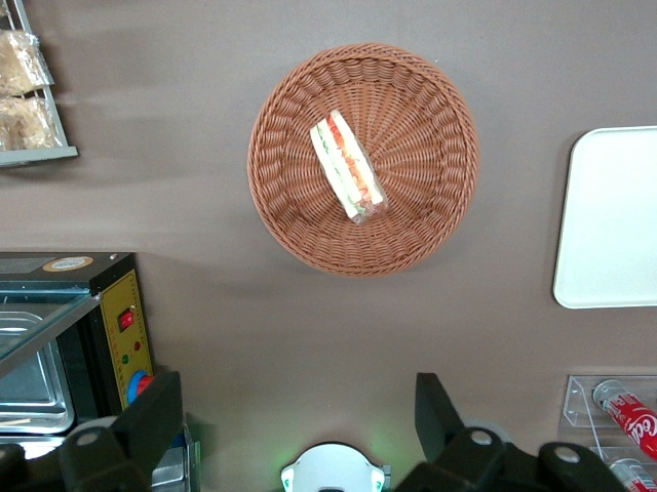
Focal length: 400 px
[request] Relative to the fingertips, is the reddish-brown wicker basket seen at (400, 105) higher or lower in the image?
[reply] In the image, the reddish-brown wicker basket seen at (400, 105) appears higher than the fingertips.
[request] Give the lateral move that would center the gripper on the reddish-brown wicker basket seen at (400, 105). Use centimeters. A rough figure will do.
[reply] Close to 11 centimeters to the right.
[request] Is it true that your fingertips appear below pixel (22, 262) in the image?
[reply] Yes.
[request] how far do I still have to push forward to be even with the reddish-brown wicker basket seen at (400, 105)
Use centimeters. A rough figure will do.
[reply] Close to 39 centimeters.
